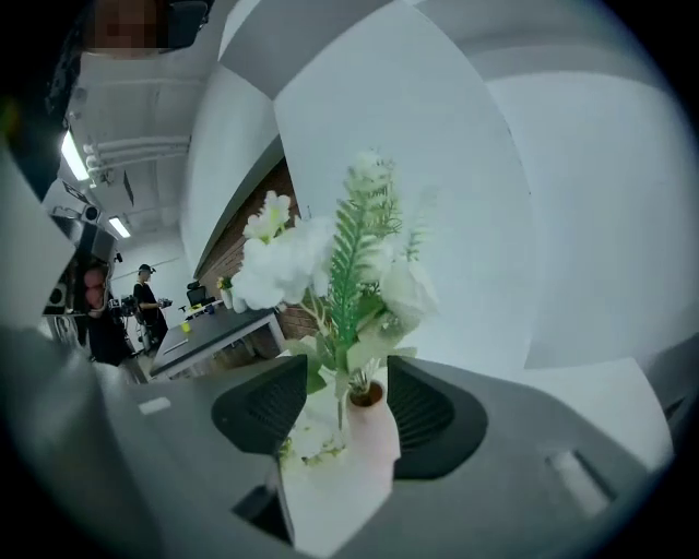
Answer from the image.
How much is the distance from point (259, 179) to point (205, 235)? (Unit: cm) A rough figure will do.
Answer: Best guess: 100 centimeters.
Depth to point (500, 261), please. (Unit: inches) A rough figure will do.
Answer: It's 6 inches away.
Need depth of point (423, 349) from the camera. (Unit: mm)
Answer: The camera is 268 millimeters from point (423, 349).
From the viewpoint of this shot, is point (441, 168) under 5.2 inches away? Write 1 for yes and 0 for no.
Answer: 0
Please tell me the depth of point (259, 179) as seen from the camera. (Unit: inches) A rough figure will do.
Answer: Roughly 23 inches from the viewpoint.
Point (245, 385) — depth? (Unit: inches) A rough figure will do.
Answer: Point (245, 385) sits about 2 inches away.
